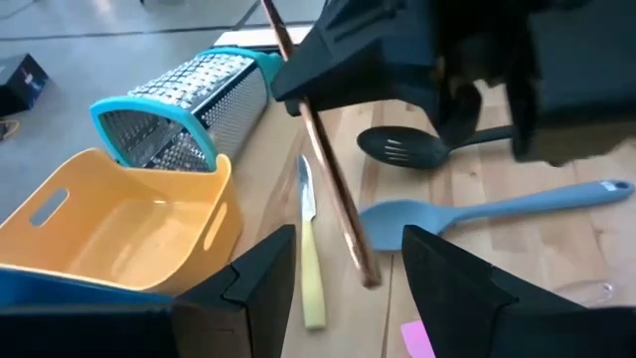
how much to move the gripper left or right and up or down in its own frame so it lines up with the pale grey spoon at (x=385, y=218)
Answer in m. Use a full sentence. Move the gripper 0.052 m to the right and 0.085 m down.
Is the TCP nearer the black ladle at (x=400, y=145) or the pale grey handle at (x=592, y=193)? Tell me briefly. The closer one is the black ladle.
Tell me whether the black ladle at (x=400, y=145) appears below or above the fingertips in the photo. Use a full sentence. In the photo, the black ladle at (x=400, y=145) is above the fingertips.
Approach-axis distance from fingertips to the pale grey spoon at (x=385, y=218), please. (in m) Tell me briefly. It's 0.187 m.
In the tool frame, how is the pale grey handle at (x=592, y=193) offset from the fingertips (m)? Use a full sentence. Move the gripper 0.248 m to the right, 0.058 m down and 0.186 m forward.
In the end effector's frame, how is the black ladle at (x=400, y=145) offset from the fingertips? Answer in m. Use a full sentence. Go 0.080 m to the right, 0.030 m down and 0.261 m forward.
